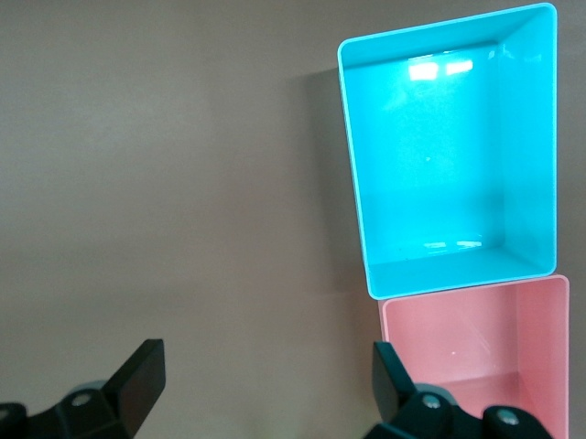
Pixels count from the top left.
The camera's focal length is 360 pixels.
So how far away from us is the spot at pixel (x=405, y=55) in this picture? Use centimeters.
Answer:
47.8
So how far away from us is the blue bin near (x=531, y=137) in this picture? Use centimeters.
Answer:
44.7
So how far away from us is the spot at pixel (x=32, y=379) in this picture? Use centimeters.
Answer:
61.1
